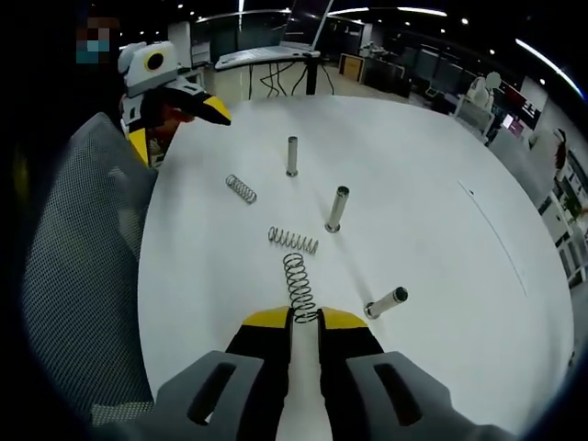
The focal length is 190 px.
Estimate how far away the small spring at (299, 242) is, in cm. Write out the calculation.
Real span ~ 5.4 cm
Opposite edges: (268, 233), (317, 248)
Span in the image = sqrt((317 - 268)**2 + (248 - 233)**2) = 51 px
Distance = focal length * real span / span in the image = 190 * 5.4 / 51 = 20.1 cm
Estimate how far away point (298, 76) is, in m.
3.352
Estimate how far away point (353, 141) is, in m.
0.348
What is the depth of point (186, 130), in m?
0.367
